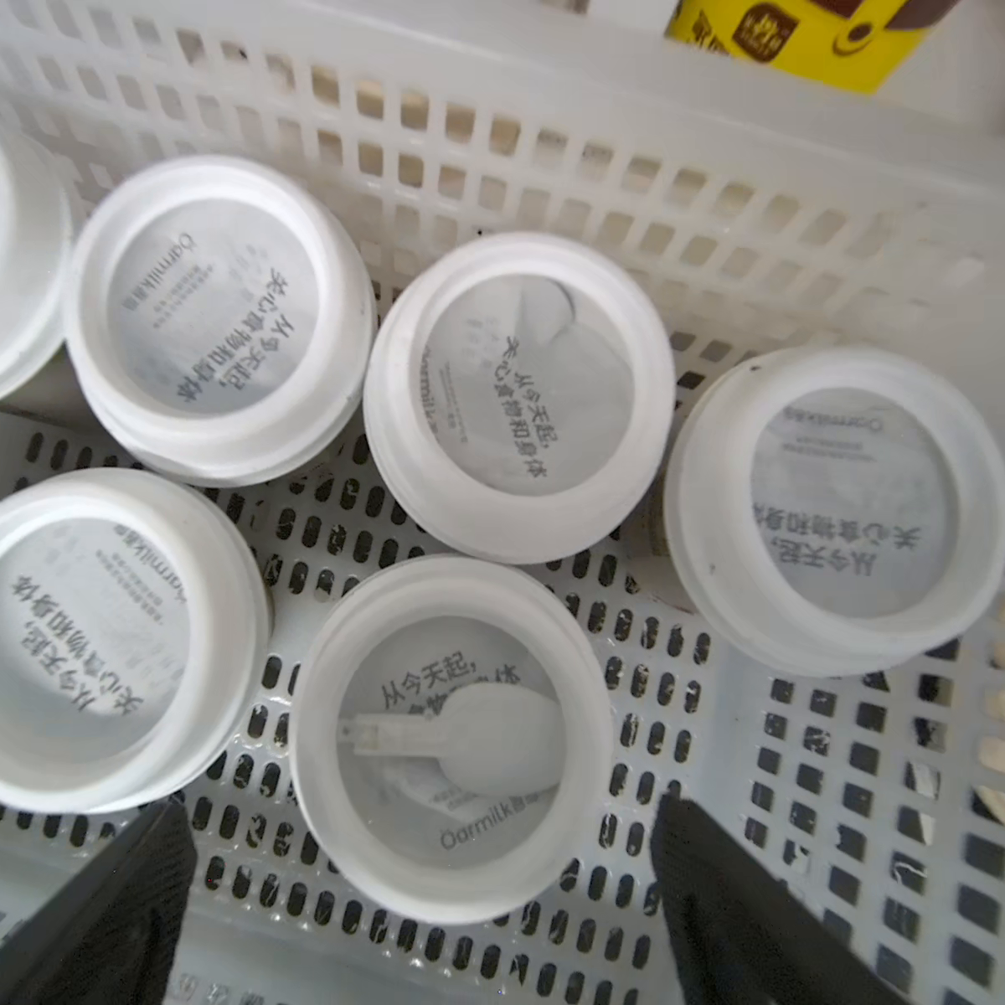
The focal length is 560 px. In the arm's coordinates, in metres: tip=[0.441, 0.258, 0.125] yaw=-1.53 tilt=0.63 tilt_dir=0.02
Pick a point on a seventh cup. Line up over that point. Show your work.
Seventh cup: at (450, 739)
Going straight down, the gripper lands at: (424, 780)
Error right in the image ≈ 0.005 m
Error up in the image ≈ 0.009 m
Image right, in the arm's axes = (cos(yaw), sin(yaw)) = (cos(-1.53), sin(-1.53)) = (0.041, -0.999)
Image up, in the arm's axes = (-sin(yaw), cos(yaw)) = (0.999, 0.041)
Move = error right * image right + error up * image up = 0.005 * (0.041, -0.999) + 0.009 * (0.999, 0.041) = (0.009, -0.005) m
New position = tip + move = (0.441, 0.258) + (0.009, -0.005) = (0.450, 0.253) m
Length of the move = sqrt(0.009^2 + (-0.005)^2) = 0.010 m
Lined up before the move (within 0.02 m)? 0.010 < 0.02, so yes
